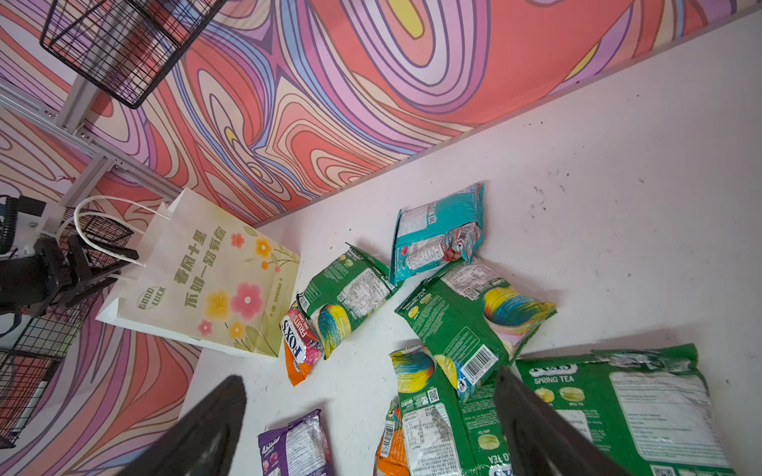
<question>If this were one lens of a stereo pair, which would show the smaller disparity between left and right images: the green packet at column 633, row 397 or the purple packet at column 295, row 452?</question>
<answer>the purple packet</answer>
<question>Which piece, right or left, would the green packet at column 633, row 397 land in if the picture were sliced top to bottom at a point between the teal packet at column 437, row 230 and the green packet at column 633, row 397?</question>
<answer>right</answer>
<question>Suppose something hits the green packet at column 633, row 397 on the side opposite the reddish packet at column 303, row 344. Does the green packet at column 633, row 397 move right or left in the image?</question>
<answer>left</answer>
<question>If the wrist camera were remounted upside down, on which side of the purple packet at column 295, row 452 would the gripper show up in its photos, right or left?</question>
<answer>left</answer>
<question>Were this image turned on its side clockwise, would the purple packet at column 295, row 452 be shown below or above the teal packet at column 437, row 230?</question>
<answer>above</answer>
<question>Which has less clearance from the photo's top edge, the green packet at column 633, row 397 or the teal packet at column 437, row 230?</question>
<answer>the teal packet</answer>
